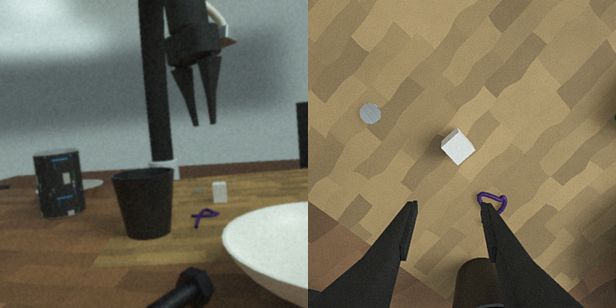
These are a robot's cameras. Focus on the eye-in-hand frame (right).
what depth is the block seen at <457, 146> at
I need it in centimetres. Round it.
23 cm
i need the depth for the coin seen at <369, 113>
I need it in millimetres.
244 mm
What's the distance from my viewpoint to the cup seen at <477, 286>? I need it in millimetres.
243 mm
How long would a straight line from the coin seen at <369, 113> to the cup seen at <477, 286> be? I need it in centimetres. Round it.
19 cm
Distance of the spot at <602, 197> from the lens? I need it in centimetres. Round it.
29 cm
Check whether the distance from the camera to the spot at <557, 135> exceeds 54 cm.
no
